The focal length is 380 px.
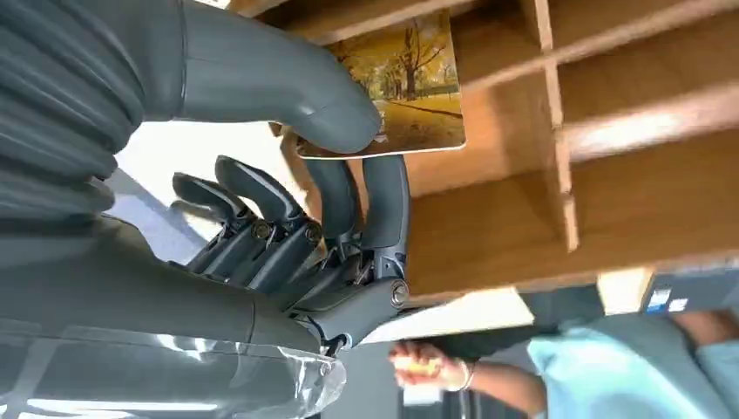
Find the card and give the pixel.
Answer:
[402,83]

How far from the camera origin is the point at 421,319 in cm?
51.4

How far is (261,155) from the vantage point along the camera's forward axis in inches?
11.81
